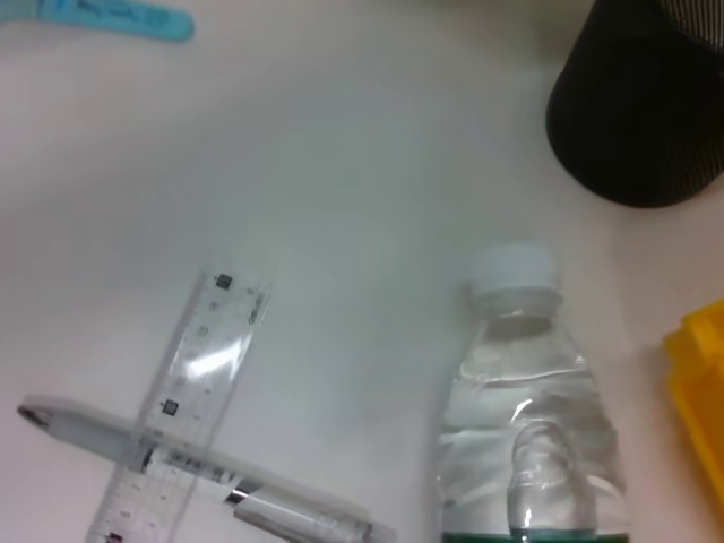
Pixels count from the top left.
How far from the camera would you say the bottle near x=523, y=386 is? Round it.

about 9 in

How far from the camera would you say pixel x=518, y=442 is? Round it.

about 9 in

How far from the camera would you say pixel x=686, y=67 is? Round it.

about 8 in

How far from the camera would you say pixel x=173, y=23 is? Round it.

about 12 in

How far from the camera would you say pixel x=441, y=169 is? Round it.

about 12 in

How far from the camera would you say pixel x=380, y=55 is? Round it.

about 12 in

